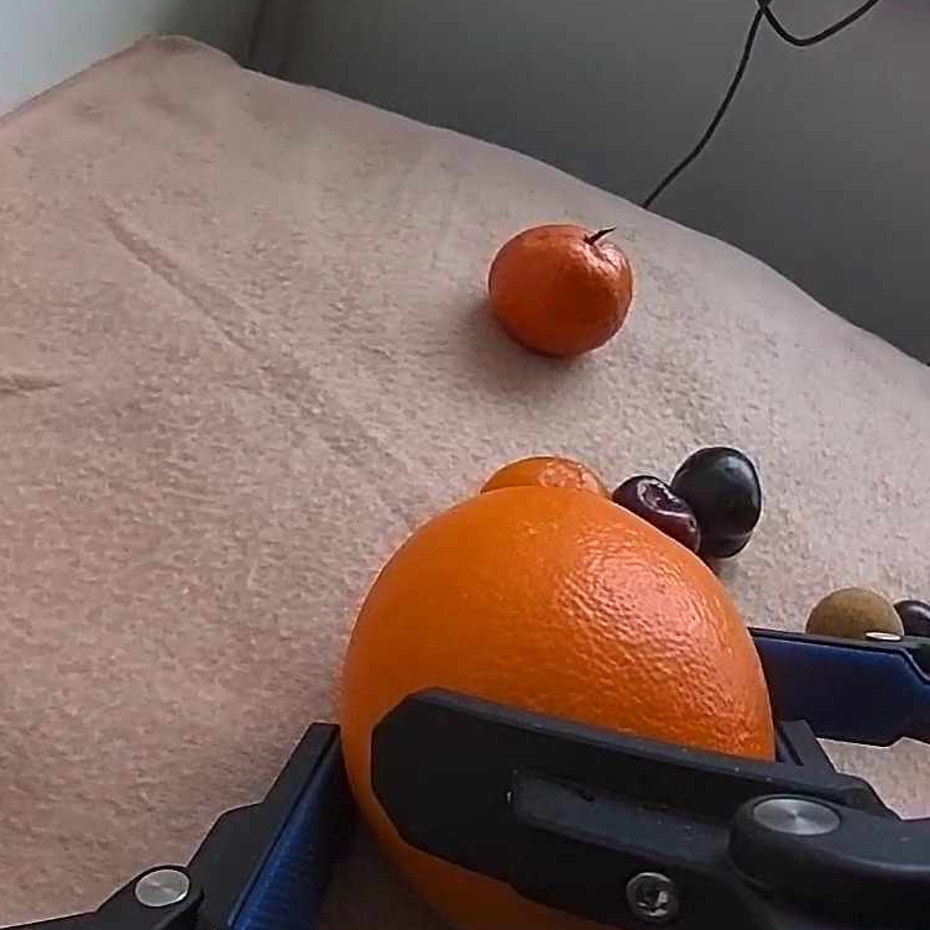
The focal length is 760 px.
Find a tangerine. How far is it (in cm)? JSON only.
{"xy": [559, 282], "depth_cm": 19.6}
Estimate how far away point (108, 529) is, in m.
0.13
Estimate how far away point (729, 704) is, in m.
0.09
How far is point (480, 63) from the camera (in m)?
0.37
